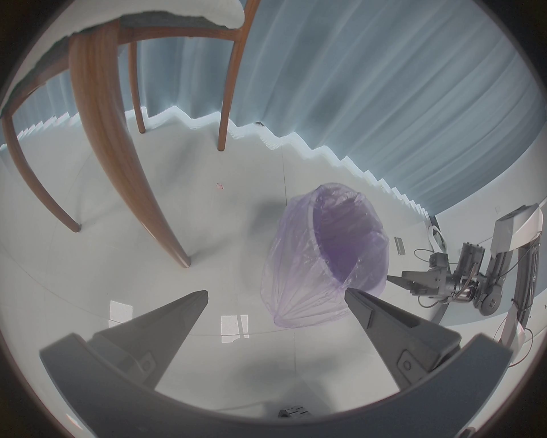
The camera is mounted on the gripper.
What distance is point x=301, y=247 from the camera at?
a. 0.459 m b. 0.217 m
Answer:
b.
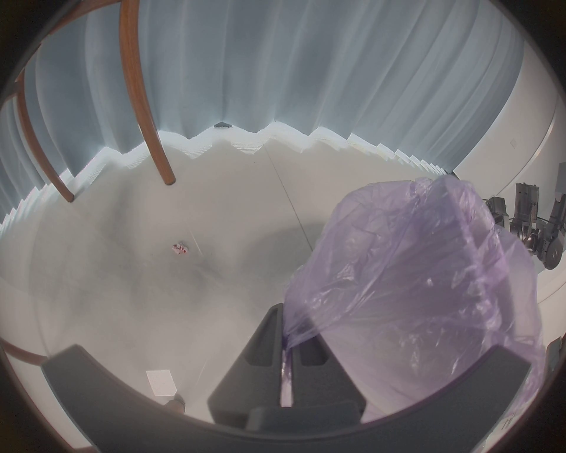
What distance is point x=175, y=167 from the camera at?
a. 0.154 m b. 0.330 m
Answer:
b.
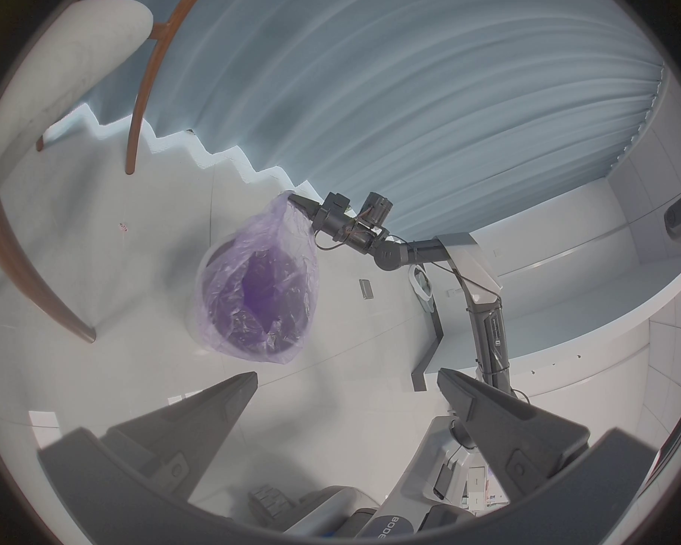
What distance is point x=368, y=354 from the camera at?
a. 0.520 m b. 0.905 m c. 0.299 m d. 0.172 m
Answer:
b.
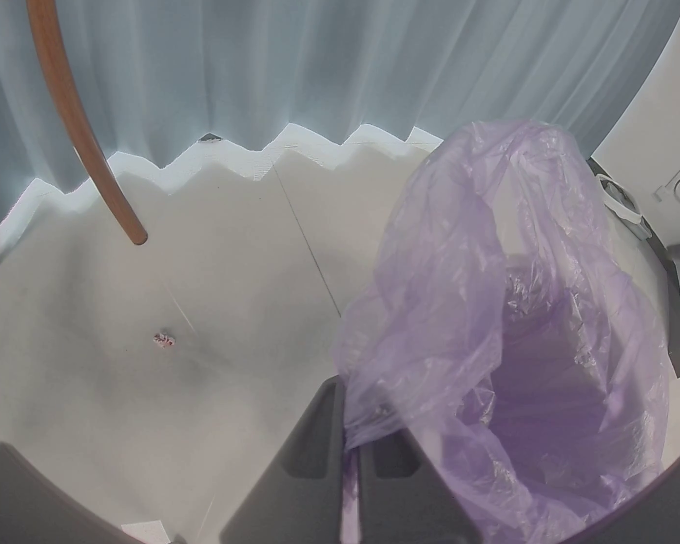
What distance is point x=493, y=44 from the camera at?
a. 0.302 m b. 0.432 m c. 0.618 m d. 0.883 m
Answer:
b.
